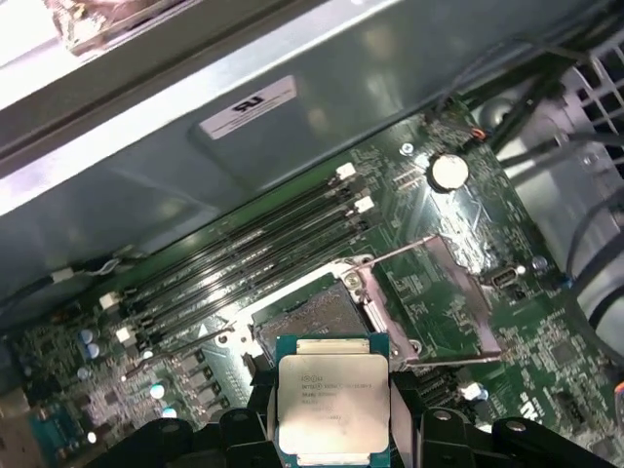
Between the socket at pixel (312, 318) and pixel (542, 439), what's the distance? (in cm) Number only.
14.0
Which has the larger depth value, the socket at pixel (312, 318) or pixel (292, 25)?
socket at pixel (312, 318)
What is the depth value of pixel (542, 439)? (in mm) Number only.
94
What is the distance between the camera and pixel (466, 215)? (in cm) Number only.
22.6
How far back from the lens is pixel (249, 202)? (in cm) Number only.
22.9
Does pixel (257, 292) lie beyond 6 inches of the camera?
yes
